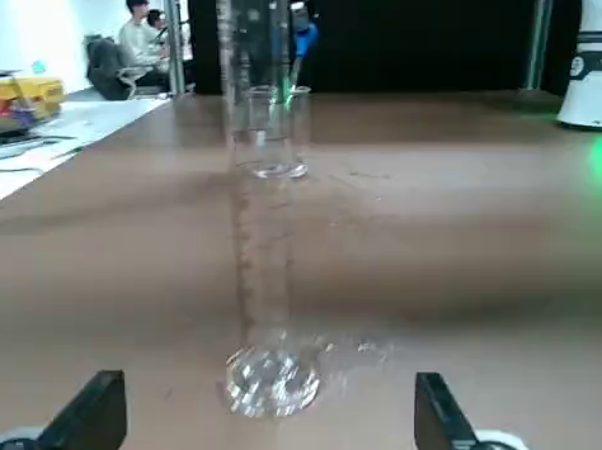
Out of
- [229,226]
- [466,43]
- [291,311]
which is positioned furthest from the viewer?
[466,43]

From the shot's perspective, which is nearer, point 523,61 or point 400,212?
point 400,212

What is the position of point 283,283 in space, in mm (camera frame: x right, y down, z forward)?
(-10, 33, 281)

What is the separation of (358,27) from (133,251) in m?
1.27

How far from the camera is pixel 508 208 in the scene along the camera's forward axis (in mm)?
565

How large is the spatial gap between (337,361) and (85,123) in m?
1.06

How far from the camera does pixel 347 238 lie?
499 millimetres

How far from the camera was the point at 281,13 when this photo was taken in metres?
0.20

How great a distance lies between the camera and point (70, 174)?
2.459ft

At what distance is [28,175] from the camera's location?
2.438ft

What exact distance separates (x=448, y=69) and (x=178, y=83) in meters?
0.86

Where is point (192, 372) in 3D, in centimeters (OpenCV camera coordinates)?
(-6.9, 9.3, 31.2)

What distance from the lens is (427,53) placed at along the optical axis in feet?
5.05

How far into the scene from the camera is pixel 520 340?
0.33 metres

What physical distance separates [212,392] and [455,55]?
58.77 inches

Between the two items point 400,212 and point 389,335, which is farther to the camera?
point 400,212

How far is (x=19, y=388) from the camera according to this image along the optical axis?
11.83 inches

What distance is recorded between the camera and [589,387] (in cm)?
28.8

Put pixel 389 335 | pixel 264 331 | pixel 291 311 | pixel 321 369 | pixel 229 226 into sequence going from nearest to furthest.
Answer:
1. pixel 264 331
2. pixel 321 369
3. pixel 389 335
4. pixel 291 311
5. pixel 229 226

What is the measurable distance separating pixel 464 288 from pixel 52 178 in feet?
2.01

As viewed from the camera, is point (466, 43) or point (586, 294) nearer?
point (586, 294)

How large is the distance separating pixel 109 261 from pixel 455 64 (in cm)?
138.4

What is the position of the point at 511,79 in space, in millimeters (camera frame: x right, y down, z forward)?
(667, -464, 1554)
